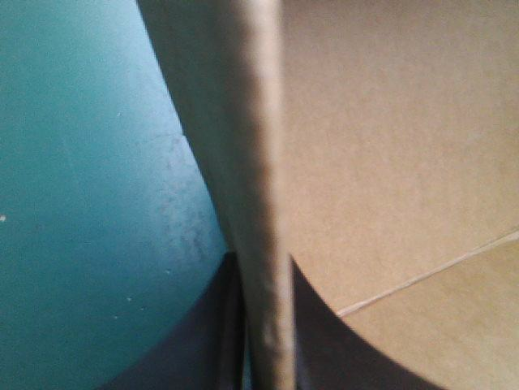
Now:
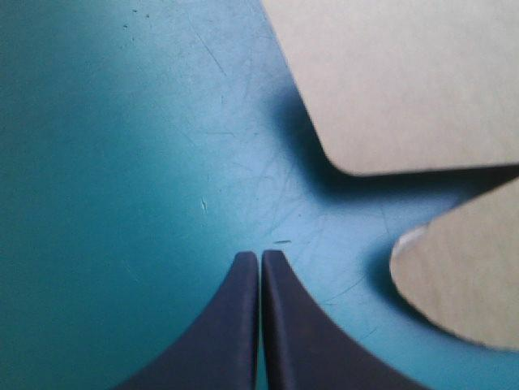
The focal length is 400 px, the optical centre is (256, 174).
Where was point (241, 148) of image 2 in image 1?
out of view
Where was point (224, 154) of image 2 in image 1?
out of view
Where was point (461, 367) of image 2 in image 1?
out of view
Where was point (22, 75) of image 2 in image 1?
out of view
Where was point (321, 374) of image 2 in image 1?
on the gripper
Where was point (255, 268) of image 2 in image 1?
on the gripper
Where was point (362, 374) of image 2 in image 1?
on the gripper
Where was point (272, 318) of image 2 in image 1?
on the gripper
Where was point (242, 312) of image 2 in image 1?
on the gripper
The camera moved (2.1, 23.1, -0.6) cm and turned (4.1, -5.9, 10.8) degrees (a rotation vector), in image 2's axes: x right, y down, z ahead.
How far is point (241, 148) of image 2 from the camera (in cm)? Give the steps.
Match in image 1: out of view, so can't triangulate
Estimated depth ≈ 24.1 cm
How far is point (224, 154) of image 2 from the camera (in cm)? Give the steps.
Match in image 1: out of view, so can't triangulate
Estimated depth ≈ 24.0 cm
